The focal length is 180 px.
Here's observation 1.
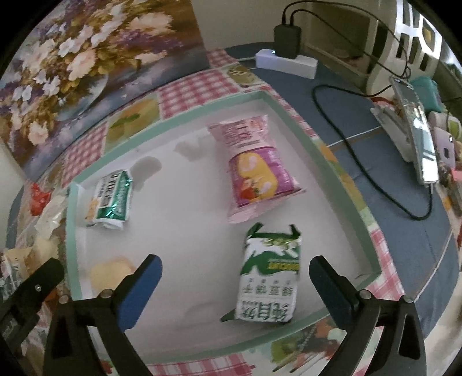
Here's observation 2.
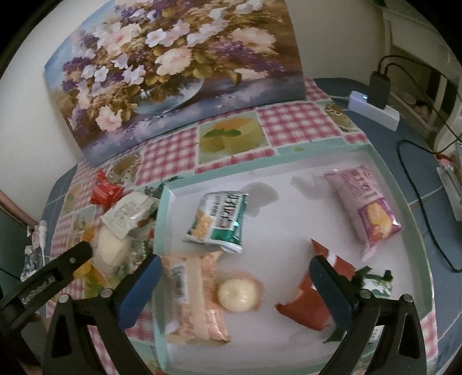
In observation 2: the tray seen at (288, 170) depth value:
0.220 meters
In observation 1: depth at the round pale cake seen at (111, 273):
0.127 meters
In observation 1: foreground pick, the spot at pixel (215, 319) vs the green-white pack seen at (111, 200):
the spot at pixel (215, 319)
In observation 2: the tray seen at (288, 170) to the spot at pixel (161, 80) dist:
0.301 meters
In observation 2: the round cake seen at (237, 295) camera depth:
0.138 meters
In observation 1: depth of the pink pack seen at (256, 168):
0.134 meters
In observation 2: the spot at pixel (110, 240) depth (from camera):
0.195 meters
